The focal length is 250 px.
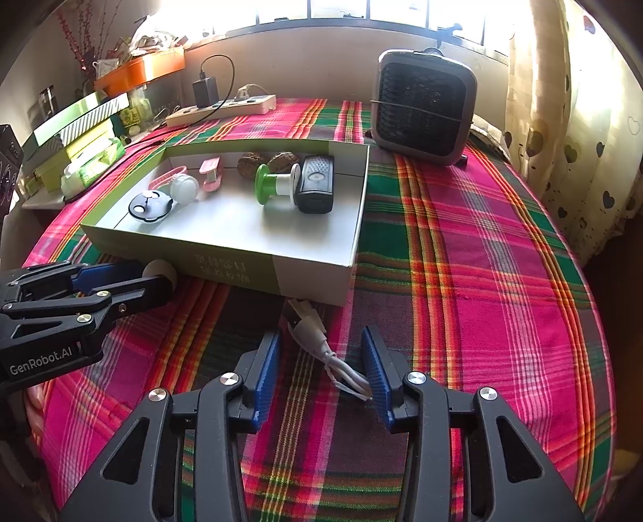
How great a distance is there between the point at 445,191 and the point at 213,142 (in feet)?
0.797

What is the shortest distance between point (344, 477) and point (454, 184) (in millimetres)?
270

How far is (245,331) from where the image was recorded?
12.8cm

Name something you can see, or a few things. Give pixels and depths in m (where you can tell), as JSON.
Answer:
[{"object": "worktop", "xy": [482, 261], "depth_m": 0.158}, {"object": "bundled white USB cable", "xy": [322, 341]}, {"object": "black remote-like gadget", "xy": [316, 185], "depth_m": 0.173}, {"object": "small grey fan heater", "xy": [424, 107], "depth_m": 0.200}]

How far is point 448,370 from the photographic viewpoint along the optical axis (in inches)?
4.36

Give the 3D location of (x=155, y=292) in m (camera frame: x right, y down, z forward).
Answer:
(-0.095, 0.014, 0.121)

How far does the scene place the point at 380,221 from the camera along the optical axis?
18.3 cm

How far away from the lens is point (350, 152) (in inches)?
8.06

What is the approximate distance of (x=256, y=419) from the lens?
0.212 ft

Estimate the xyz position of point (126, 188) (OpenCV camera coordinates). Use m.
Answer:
(-0.200, -0.084, 0.189)

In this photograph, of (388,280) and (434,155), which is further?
(434,155)

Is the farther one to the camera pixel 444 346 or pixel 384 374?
pixel 444 346

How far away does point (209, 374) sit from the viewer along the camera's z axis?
0.111 meters

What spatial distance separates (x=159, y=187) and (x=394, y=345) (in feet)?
0.806

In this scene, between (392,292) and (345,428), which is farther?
(392,292)

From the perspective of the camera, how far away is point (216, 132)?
0.333 m

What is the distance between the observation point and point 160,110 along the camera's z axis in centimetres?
46.2

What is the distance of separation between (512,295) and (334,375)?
138 mm
